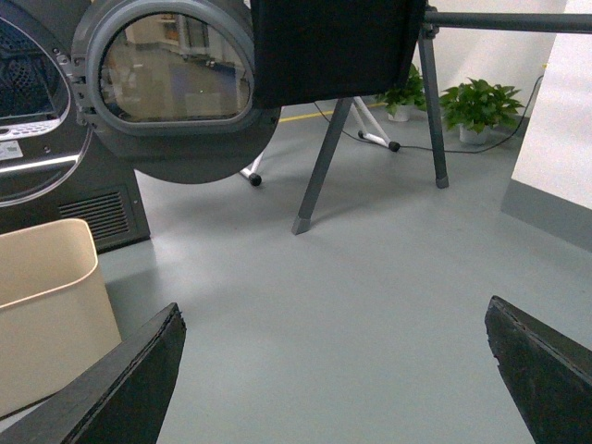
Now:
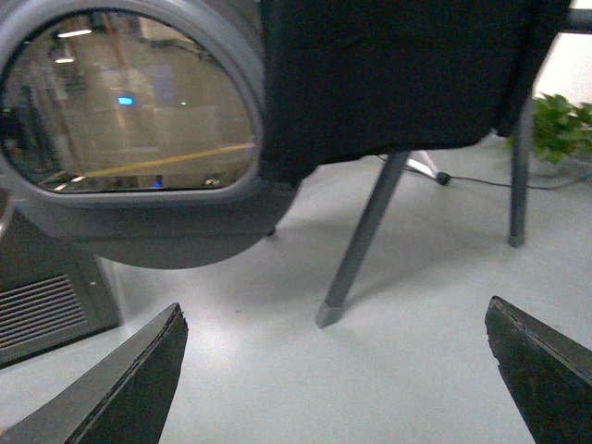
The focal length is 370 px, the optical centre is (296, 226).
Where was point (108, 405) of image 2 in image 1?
on the gripper
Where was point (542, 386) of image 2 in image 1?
on the gripper
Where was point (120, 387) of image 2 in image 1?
on the gripper
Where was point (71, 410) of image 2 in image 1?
on the gripper
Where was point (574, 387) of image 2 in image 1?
on the gripper
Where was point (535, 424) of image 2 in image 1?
on the gripper
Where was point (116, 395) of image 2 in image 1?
on the gripper
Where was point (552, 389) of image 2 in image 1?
on the gripper
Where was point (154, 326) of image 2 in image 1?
on the gripper
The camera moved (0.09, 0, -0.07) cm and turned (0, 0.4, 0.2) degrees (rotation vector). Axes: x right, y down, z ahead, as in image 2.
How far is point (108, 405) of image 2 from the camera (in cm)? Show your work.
Same point in image 1: it moves with the camera, so can't triangulate
Depth by eye ≈ 6.6 cm
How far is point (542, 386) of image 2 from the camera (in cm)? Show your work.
Same point in image 1: it moves with the camera, so can't triangulate
Depth by eye ≈ 7.9 cm
